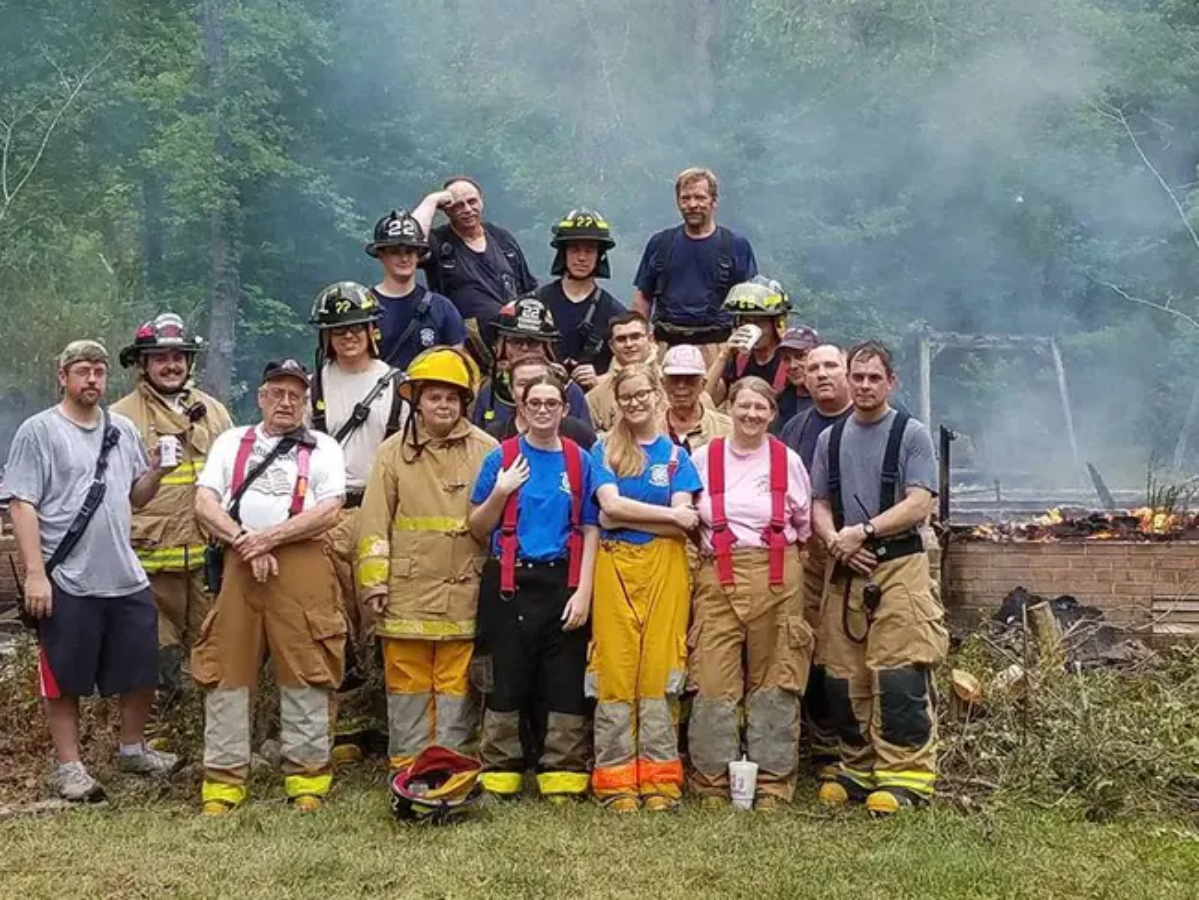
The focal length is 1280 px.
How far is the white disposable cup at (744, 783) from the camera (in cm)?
560.9
